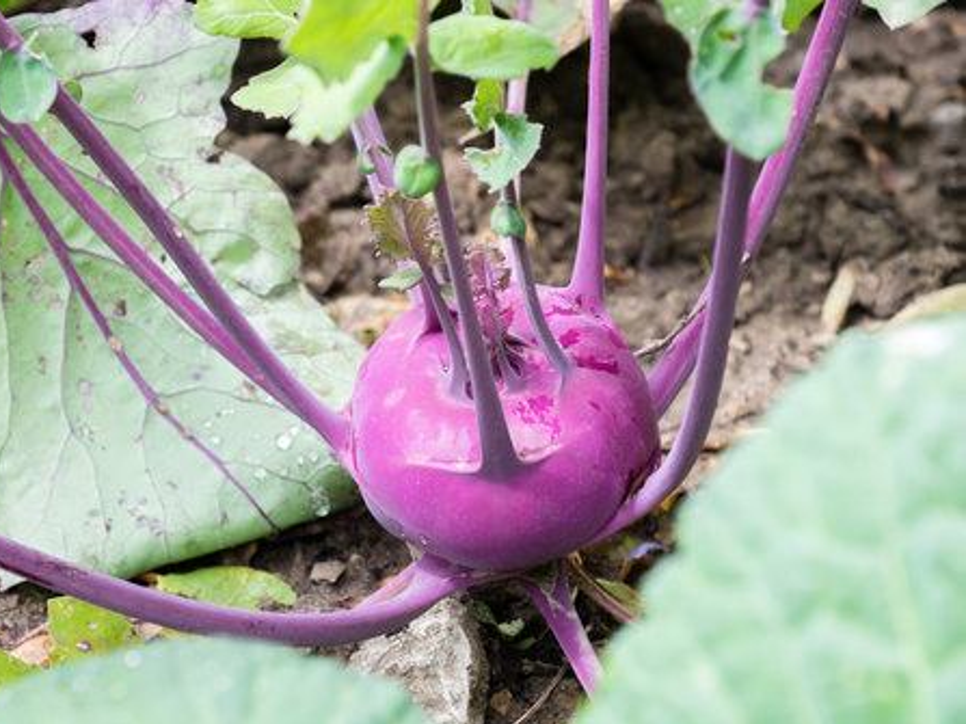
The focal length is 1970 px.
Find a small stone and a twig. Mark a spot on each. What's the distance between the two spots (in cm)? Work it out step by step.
Small stone: pixel (437, 666), depth ≈ 56.5 cm
Twig: pixel (524, 716), depth ≈ 57.1 cm
Difference across the image ≈ 2.9 cm
Depth difference = 57.1 - 56.5 = 0.6 cm
Straight-line distance = √(difference across the image² + depth difference²) = √(2.9² + 0.6²) = 3.0 cm
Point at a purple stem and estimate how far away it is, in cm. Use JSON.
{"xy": [145, 599], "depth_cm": 51.1}
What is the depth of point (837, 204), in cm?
73.6
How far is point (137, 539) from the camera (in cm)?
62.4
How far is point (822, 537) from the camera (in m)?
0.351
